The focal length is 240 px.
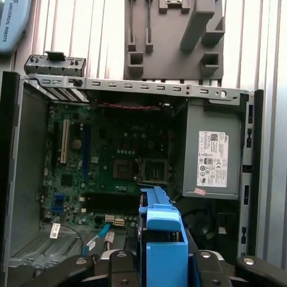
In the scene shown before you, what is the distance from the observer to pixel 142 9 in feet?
1.636

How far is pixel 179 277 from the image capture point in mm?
112

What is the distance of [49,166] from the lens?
1.529ft

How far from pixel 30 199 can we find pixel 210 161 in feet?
1.049

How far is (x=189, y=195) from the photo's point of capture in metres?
0.330

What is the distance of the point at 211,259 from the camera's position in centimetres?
10.6

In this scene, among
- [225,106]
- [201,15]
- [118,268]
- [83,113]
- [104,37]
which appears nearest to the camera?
[118,268]

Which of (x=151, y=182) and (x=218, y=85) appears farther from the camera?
(x=218, y=85)

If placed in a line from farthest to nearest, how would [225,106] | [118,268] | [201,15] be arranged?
[201,15]
[225,106]
[118,268]

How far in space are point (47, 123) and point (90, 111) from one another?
89 millimetres

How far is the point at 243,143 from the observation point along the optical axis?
0.327 metres

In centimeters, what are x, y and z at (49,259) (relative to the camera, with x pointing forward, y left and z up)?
(33.7, 13.5, -16.8)

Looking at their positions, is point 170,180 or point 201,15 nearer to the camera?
point 201,15

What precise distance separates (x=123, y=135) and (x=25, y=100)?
184 mm

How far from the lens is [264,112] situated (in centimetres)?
49.9

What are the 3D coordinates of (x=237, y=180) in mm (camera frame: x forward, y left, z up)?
(331, -132, -53)

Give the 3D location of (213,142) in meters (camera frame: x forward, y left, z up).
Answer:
(0.334, -0.099, 0.002)

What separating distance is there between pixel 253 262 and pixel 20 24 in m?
0.550

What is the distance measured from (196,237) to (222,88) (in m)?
0.299

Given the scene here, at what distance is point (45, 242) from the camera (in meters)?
0.405

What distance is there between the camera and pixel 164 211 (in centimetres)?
13.5

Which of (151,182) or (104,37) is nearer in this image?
(151,182)

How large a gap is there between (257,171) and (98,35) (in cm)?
41.1
